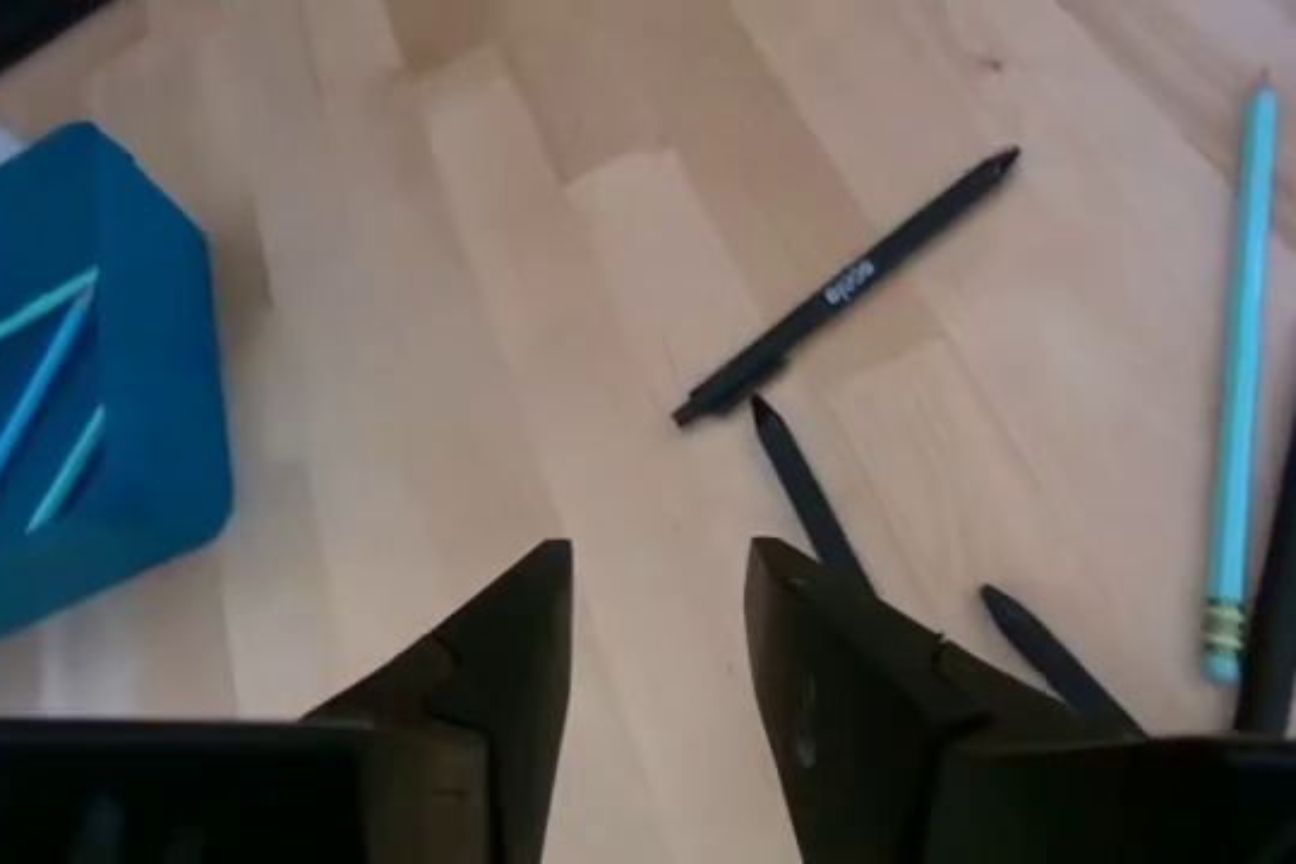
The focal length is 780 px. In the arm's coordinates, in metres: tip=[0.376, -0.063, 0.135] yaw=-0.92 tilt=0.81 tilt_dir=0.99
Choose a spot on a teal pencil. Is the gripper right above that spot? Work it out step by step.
Teal pencil: at (1239, 387)
Spot straight below the gripper: (784, 679)
Offset right in the picture ≈ 0.132 m
Offset up in the picture ≈ 0.072 m
Picture right, in the arm's axes = (cos(yaw), sin(yaw)) = (cos(-0.92), sin(-0.92)) = (0.606, -0.796)
Picture up, in the arm's axes = (-sin(yaw), cos(yaw)) = (0.796, 0.606)
Move = offset right × picture right + offset up × picture up = 0.132 × (0.606, -0.796) + 0.072 × (0.796, 0.606) = (0.137, -0.061) m
Target = tip + move = (0.376, -0.063) + (0.137, -0.061) = (0.513, -0.124) m
Distance to move = √(0.137² + (-0.061)²) = 0.150 m
Lined up (within 0.02 m)? 0.150 ≥ 0.02, so no
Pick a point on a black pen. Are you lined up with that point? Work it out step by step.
Black pen: at (850, 289)
Spot straight below the gripper: (784, 679)
Offset right in the picture ≈ 0.034 m
Offset up in the picture ≈ 0.121 m
Picture right, in the arm's axes = (cos(yaw), sin(yaw)) = (cos(-0.92), sin(-0.92)) = (0.606, -0.796)
Picture up, in the arm's axes = (-sin(yaw), cos(yaw)) = (0.796, 0.606)
Move = offset right × picture right + offset up × picture up = 0.034 × (0.606, -0.796) + 0.121 × (0.796, 0.606) = (0.117, 0.046) m
Target = tip + move = (0.376, -0.063) + (0.117, 0.046) = (0.493, -0.017) m
Distance to move = √(0.117² + 0.046²) = 0.126 m
Lined up (within 0.02 m)? 0.126 ≥ 0.02, so no
